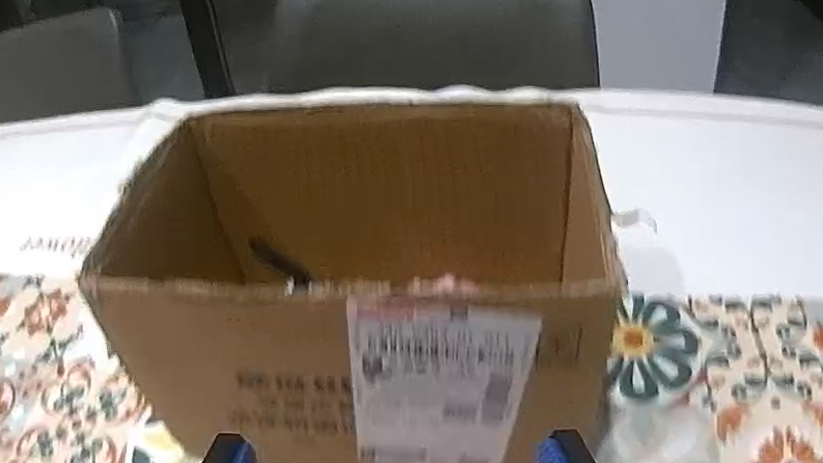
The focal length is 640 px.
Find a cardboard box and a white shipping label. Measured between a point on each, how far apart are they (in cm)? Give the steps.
Cardboard box: pixel (364, 370), depth ≈ 26.8 cm
White shipping label: pixel (439, 375), depth ≈ 26.4 cm
Gap in the image plane ≈ 3.1 cm
Depth gap = 26.8 - 26.4 = 0.4 cm
Straight-line distance = √(gap in the image plane² + depth gap²) = √(3.1² + 0.4²) = 3.1 cm
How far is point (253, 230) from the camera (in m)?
0.414
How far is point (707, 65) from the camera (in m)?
1.365
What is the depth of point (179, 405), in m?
0.315
